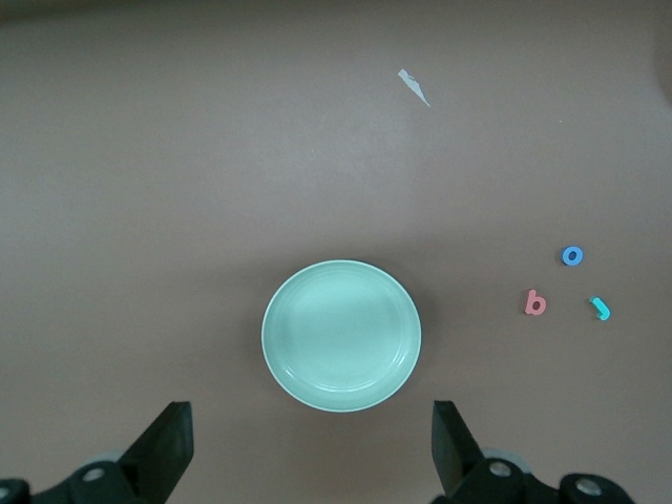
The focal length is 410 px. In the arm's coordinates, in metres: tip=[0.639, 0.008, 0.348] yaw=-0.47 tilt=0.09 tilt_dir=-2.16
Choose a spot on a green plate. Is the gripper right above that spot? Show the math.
Green plate: at (342, 335)
Going straight down, the gripper lands at: (333, 260)
Error right in the image: about 0.009 m
Error up in the image: about -0.102 m
Image right, in the arm's axes = (cos(yaw), sin(yaw)) = (cos(-0.47), sin(-0.47)) = (0.892, -0.453)
Image up, in the arm's axes = (-sin(yaw), cos(yaw)) = (0.453, 0.892)
Move = error right * image right + error up * image up = 0.009 * (0.892, -0.453) + (-0.102) * (0.453, 0.892) = (-0.038, -0.095) m
Goal = tip + move = (0.639, 0.008) + (-0.038, -0.095) = (0.601, -0.087) m
Distance to move = sqrt((-0.038)^2 + (-0.095)^2) = 0.102 m
Lined up (within 0.02 m)? 0.102 >= 0.02, so no
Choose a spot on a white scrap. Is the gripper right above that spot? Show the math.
White scrap: at (414, 85)
Going straight down, the gripper lands at: (333, 260)
Error right in the image: about 0.102 m
Error up in the image: about 0.204 m
Image right, in the arm's axes = (cos(yaw), sin(yaw)) = (cos(-0.47), sin(-0.47)) = (0.892, -0.453)
Image up, in the arm's axes = (-sin(yaw), cos(yaw)) = (0.453, 0.892)
Move = error right * image right + error up * image up = 0.102 * (0.892, -0.453) + 0.204 * (0.453, 0.892) = (0.183, 0.136) m
Goal = tip + move = (0.639, 0.008) + (0.183, 0.136) = (0.822, 0.144) m
Distance to move = sqrt(0.183^2 + 0.136^2) = 0.228 m
Lined up (within 0.02 m)? 0.228 >= 0.02, so no
